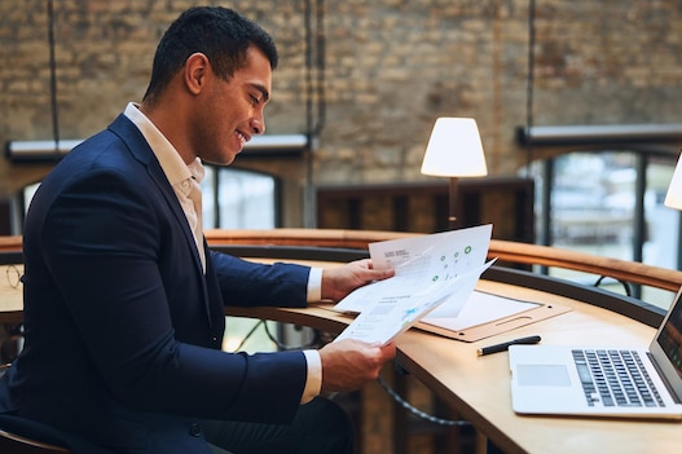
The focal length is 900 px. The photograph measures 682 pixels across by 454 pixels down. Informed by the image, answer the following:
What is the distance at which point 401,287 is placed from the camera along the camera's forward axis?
2.15m

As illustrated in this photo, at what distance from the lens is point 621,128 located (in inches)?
312

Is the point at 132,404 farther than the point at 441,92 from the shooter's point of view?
No

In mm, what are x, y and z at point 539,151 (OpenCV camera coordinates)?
(1743, -661, 7840)

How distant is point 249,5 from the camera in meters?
7.05

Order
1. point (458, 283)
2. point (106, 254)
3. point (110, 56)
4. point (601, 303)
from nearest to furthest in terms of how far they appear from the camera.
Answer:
1. point (106, 254)
2. point (458, 283)
3. point (601, 303)
4. point (110, 56)

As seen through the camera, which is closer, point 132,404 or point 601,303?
point 132,404

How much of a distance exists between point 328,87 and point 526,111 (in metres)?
1.77

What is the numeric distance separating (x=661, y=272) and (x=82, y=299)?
1548 mm

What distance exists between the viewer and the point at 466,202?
772 centimetres

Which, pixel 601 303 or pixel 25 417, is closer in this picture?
pixel 25 417

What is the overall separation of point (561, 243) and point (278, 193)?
10.0ft

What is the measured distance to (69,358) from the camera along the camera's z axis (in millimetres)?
1625

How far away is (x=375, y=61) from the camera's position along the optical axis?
7399 mm

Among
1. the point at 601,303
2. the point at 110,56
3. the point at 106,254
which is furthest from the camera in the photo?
the point at 110,56

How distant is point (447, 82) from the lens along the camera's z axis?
7.57 meters

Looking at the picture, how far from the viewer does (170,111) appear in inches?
72.1

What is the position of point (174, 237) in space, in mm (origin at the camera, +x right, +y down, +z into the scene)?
(-317, 20, 1713)

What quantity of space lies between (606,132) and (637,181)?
3.85 feet

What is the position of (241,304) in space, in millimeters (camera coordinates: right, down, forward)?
(-259, 202, 2336)

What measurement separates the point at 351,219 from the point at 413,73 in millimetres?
1334

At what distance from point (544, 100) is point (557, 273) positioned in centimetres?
197

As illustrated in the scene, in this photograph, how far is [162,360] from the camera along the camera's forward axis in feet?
5.10
